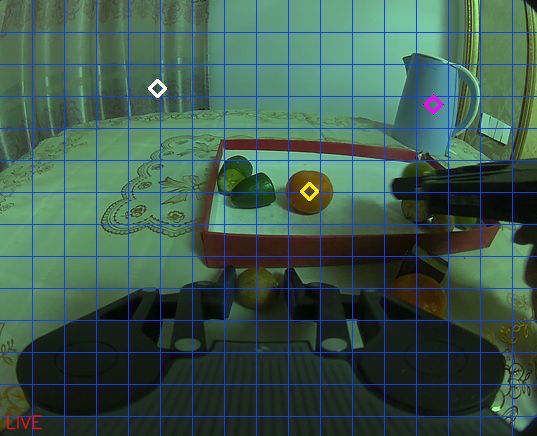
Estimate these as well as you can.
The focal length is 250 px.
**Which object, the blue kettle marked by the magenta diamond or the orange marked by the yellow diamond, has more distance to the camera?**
blue kettle

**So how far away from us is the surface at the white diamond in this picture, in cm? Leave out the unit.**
96.7

